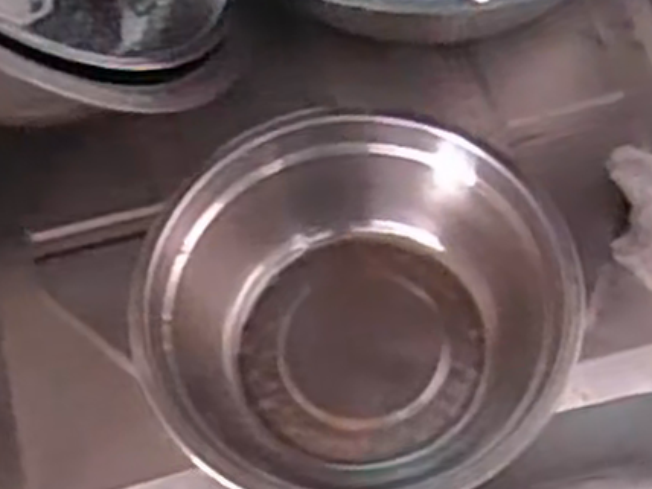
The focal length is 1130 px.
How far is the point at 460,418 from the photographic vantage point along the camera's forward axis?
63.1 centimetres

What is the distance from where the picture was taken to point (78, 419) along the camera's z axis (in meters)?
0.67

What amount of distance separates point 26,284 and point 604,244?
1.161 ft

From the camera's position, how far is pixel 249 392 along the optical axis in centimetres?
65.1

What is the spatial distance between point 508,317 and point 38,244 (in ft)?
0.96

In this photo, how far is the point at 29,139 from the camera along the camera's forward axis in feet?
2.62

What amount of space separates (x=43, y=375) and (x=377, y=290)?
204 millimetres

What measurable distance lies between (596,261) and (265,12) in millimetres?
264

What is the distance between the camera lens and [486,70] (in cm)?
76.8

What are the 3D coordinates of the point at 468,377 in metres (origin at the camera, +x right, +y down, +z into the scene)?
(0.083, 0.077, 0.650)

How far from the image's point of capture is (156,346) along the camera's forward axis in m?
0.61

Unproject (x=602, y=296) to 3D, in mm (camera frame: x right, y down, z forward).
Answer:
(167, 31, 675)

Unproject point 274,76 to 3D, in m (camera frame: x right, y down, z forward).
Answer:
(-0.032, -0.108, 0.745)

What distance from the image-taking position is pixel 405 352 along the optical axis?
2.179 ft

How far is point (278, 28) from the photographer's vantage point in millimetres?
746

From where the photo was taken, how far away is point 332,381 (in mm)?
658
